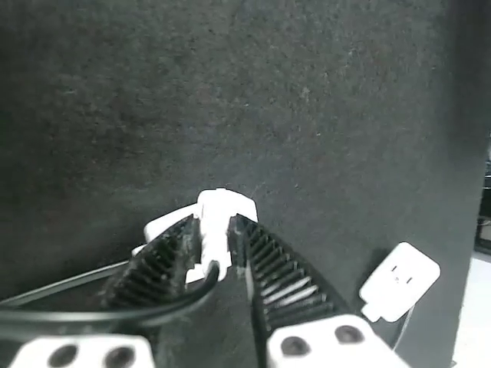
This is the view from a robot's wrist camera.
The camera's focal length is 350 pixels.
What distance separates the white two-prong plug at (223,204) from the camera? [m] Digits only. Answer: 0.136
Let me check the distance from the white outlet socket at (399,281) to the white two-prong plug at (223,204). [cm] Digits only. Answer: 16.1
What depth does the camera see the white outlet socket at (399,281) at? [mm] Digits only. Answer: 234
